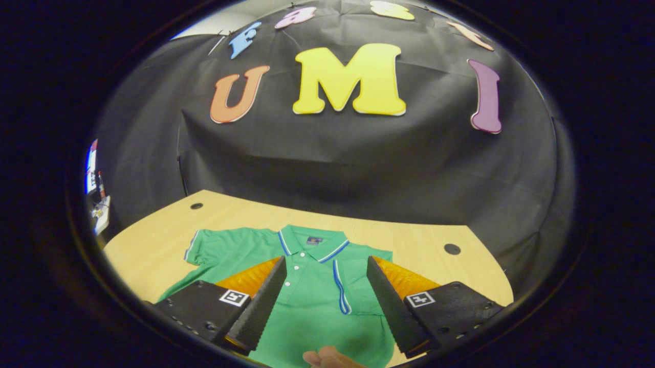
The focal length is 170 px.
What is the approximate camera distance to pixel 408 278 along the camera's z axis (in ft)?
0.306

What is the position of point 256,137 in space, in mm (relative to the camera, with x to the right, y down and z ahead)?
(-253, -201, 508)

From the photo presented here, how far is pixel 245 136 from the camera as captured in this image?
1.694ft

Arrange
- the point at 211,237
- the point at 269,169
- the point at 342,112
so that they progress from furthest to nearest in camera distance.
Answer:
the point at 269,169
the point at 342,112
the point at 211,237

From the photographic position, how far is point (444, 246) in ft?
1.113

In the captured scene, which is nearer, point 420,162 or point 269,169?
point 420,162

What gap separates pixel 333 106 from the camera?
1.371 feet

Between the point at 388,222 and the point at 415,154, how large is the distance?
0.247 m

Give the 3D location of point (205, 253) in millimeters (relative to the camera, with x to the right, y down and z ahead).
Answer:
(-289, 173, 273)

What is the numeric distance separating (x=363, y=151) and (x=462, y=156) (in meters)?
0.313

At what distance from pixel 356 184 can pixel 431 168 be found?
0.233 meters

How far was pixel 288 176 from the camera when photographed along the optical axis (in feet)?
1.749

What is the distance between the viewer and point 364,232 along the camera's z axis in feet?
1.399

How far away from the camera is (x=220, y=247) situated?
305 millimetres

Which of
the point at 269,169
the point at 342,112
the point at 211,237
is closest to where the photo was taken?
the point at 211,237

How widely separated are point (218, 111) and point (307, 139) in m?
0.465

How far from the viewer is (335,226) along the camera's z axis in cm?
45.5

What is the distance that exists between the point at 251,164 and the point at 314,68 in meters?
0.448

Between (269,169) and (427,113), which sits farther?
(269,169)

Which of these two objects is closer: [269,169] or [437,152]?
[437,152]

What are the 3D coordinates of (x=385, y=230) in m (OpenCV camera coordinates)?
(0.160, 0.138, 0.434)

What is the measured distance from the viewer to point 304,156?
0.490 metres

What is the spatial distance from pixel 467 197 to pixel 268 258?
61.7 cm
